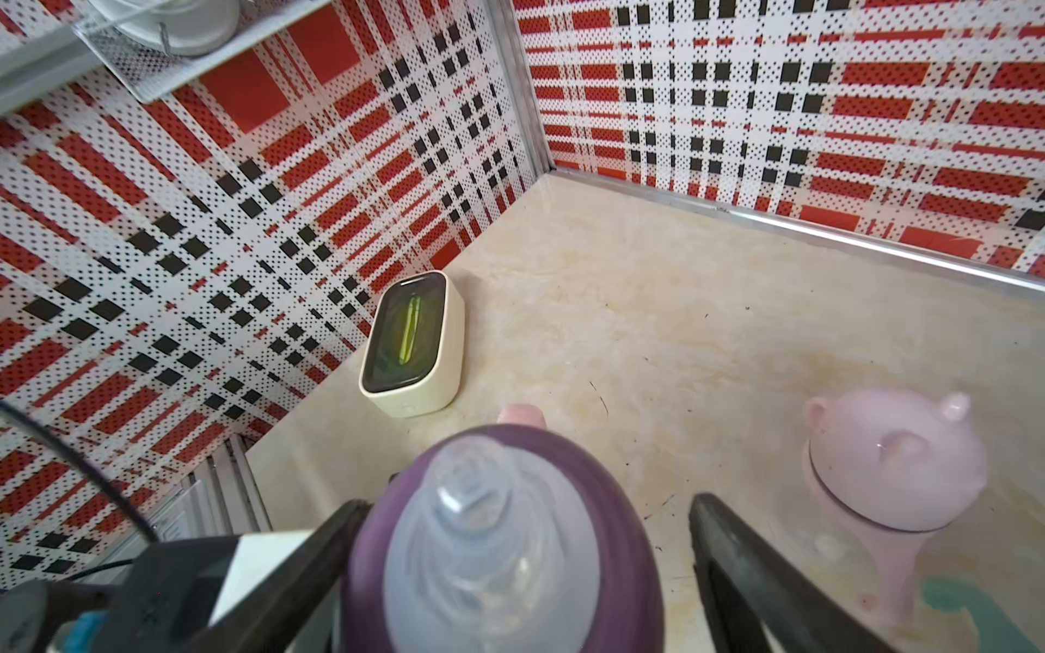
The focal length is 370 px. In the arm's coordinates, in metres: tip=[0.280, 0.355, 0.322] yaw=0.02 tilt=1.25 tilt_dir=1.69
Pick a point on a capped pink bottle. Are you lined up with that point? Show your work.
Capped pink bottle: at (895, 470)
Going straight down, the gripper lands at: (626, 648)
Offset right in the picture ≈ 0.156 m
Offset up in the picture ≈ 0.049 m
Picture right, in the arm's axes = (cos(yaw), sin(yaw)) = (cos(0.02), sin(0.02)) = (1.000, 0.020)
Picture up, in the arm's axes = (-sin(yaw), cos(yaw)) = (-0.020, 1.000)
Move = offset right × picture right + offset up × picture up = 0.156 × (1.000, 0.020) + 0.049 × (-0.020, 1.000) = (0.155, 0.052) m
Target = tip + move = (0.280, 0.355) + (0.155, 0.052) = (0.435, 0.407) m
Distance to move = √(0.155² + 0.052²) = 0.163 m
Lined up (within 0.02 m)? 0.163 ≥ 0.02, so no
